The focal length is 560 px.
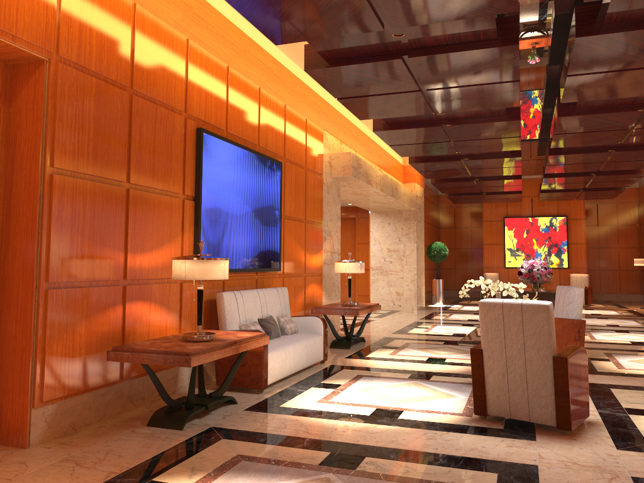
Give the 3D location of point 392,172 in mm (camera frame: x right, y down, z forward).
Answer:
(1781, -1183, 14151)

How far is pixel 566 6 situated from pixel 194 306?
527 cm

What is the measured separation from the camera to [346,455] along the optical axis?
11.7 feet

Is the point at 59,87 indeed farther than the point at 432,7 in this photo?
No

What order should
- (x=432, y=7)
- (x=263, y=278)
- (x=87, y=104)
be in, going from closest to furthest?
(x=87, y=104) → (x=432, y=7) → (x=263, y=278)

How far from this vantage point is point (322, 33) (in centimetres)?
498

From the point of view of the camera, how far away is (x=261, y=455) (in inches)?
140

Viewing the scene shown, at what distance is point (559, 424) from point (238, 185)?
3957 millimetres

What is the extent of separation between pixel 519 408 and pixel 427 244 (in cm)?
1507

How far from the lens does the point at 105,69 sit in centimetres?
439

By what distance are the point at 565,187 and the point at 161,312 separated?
1261 centimetres

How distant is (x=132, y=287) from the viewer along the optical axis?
463 cm

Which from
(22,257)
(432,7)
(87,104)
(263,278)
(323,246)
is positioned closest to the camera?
(22,257)

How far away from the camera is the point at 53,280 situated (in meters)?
3.86

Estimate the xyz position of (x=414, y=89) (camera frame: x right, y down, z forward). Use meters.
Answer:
(1.08, -1.53, 6.56)

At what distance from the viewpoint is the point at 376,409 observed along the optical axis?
473cm

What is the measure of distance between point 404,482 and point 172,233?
306 cm

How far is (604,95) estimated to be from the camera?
674cm

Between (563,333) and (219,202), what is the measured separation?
4.37 m

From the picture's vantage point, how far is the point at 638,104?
7426 millimetres

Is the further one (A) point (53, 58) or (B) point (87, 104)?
(B) point (87, 104)

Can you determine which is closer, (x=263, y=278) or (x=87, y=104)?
(x=87, y=104)

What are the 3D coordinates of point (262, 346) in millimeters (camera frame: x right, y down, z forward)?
(-561, 1205, 5261)
